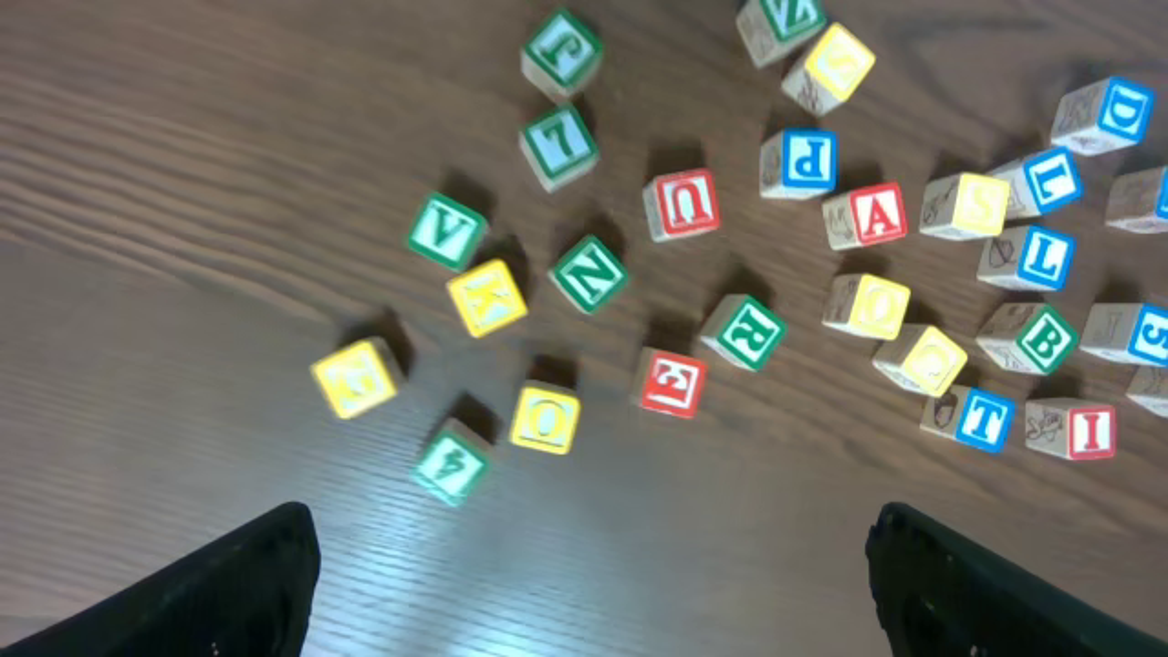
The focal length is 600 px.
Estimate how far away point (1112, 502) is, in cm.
37.2
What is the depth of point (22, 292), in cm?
29.6
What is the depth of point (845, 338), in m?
0.35
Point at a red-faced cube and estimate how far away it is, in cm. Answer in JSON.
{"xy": [670, 375], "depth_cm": 30.6}
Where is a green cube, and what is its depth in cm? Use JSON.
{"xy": [590, 276], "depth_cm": 29.8}
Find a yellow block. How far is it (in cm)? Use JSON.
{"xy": [484, 292], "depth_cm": 29.2}
